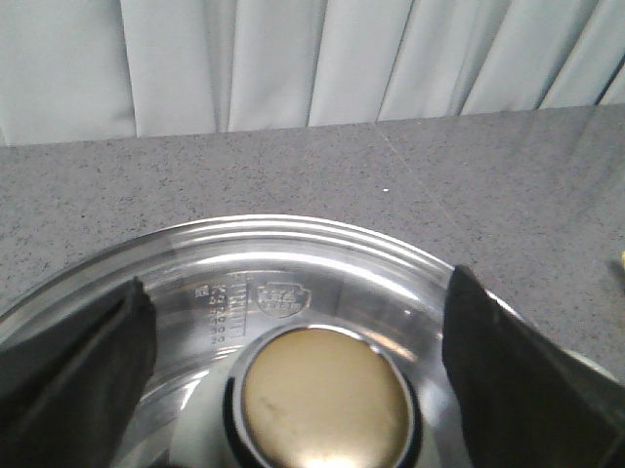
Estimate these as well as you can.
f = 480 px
1. Between pixel (x=62, y=278) and pixel (x=9, y=246), which is further from where the shot was taken?
Pixel (x=9, y=246) is the farther one.
2. Which one is deeper in the image, pixel (x=396, y=299) or pixel (x=6, y=141)?
Pixel (x=6, y=141), I'd say.
3. Say how far pixel (x=396, y=299) is from pixel (x=150, y=440). In inches, please.
They're about 4.8 inches apart.
4. How far does pixel (x=559, y=326) lie from the point of view of this shot in inches?
Roughly 15.3 inches.
5. Distance to pixel (x=150, y=440) exceeds distance to pixel (x=368, y=407) by how much in inches?
Around 3.9 inches, I think.
